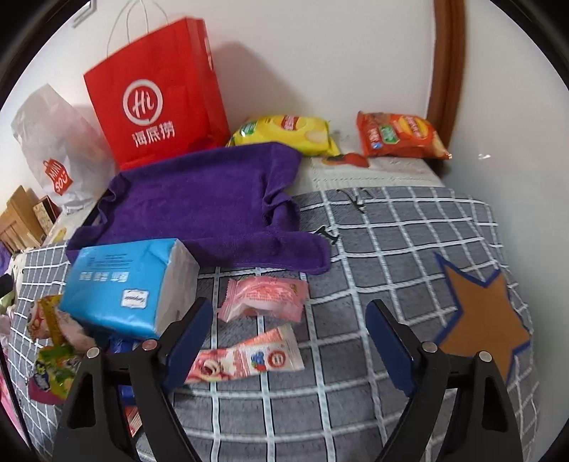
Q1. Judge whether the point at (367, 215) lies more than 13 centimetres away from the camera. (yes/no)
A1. Yes.

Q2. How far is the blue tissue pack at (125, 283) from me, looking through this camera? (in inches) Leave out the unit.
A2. 5.5

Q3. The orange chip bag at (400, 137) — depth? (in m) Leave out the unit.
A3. 0.333

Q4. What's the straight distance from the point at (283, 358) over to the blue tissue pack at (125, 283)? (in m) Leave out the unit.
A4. 0.138

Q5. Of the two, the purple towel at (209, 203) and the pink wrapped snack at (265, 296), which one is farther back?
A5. purple towel

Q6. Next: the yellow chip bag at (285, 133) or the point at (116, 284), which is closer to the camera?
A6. point at (116, 284)

